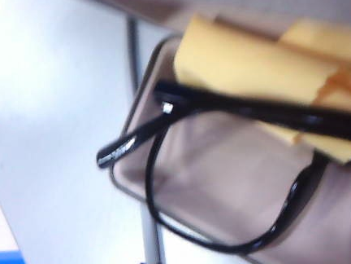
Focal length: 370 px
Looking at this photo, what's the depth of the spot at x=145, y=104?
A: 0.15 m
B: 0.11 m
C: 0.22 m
A: 0.15 m

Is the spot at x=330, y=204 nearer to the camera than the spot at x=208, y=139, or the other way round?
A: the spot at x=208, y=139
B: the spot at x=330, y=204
B: the spot at x=330, y=204

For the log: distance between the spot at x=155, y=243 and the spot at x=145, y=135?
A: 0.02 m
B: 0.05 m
B: 0.05 m

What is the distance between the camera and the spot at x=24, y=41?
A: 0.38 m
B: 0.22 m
B: 0.22 m

